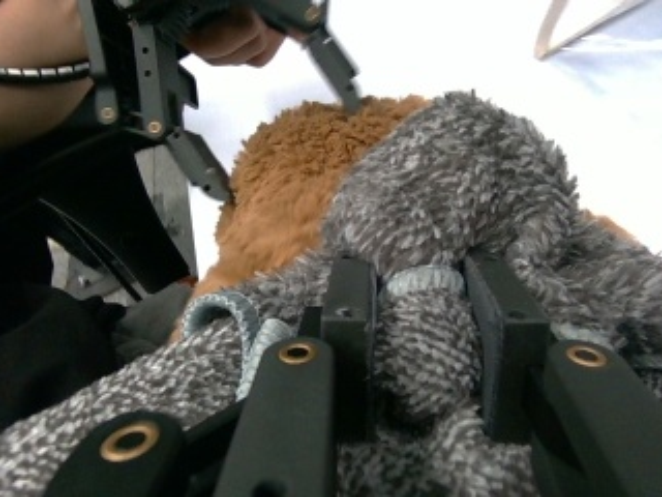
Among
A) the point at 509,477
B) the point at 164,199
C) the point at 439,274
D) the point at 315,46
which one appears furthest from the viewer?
the point at 164,199

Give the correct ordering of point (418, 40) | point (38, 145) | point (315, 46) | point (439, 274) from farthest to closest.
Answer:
point (38, 145) → point (418, 40) → point (315, 46) → point (439, 274)

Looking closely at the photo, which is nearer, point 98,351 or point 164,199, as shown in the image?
point 98,351

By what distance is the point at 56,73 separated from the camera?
369 millimetres

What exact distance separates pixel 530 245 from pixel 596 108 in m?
0.243

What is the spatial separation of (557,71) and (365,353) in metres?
0.320

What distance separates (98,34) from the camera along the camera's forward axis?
7.94 inches

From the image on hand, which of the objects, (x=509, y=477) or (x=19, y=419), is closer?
(x=509, y=477)

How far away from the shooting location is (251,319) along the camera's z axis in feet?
0.311

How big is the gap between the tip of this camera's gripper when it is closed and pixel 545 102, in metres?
0.252

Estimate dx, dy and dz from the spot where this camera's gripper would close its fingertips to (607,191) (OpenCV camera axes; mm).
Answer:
(140, -41, 133)

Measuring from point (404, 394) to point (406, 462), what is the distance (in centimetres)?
1.1

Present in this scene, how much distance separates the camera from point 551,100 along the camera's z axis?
297 millimetres

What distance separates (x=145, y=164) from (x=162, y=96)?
5.604 ft

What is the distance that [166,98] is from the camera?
0.205 meters

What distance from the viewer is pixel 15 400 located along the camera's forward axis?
0.927 feet

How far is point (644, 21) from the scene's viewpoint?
0.305 meters

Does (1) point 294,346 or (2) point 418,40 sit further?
(2) point 418,40

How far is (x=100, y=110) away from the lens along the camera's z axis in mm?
205

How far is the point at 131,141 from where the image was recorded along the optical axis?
45.1 centimetres

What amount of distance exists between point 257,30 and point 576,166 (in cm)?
19.9

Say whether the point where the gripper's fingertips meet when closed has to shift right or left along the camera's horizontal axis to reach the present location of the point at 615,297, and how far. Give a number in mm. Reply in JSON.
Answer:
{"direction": "right", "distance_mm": 41}

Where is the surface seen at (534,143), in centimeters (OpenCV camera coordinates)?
(4.4, -2.3, 9.4)

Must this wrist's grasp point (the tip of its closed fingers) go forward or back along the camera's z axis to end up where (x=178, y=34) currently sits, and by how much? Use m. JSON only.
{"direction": "forward", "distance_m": 0.104}

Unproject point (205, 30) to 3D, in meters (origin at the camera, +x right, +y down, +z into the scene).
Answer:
(-0.062, -0.110, 0.231)

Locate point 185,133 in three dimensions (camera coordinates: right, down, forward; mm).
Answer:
(-64, -51, 203)

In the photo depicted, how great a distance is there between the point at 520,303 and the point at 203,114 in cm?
42.6
